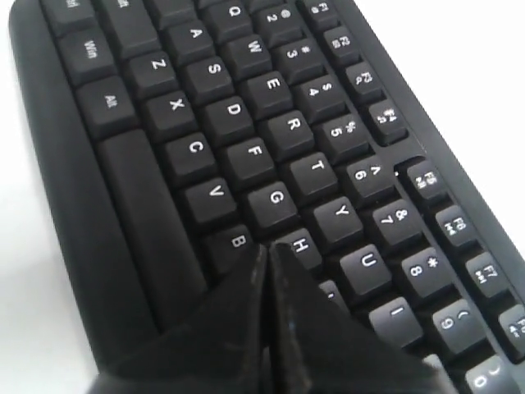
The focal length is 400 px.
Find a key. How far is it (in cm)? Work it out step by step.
Location: (175, 286)
Edge pixels: (127, 238), (180, 219)
Size in pixels = sqrt((180 - 127)^2 + (238 - 219)^2) = 56 px
Physical size: about 1.8 cm
Distance from the camera = focal length * physical size / size in pixels = 400 * 1.8 / 56 = 12.9 cm
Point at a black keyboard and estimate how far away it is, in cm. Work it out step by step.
Location: (203, 129)
Edge pixels: (48, 196), (480, 196)
Size in pixels = 480 - 48 = 432 px
Physical size: about 15.4 cm
Distance from the camera = focal length * physical size / size in pixels = 400 * 15.4 / 432 = 14.3 cm
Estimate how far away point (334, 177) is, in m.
0.145
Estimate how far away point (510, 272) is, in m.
0.141
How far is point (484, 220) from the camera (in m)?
0.148
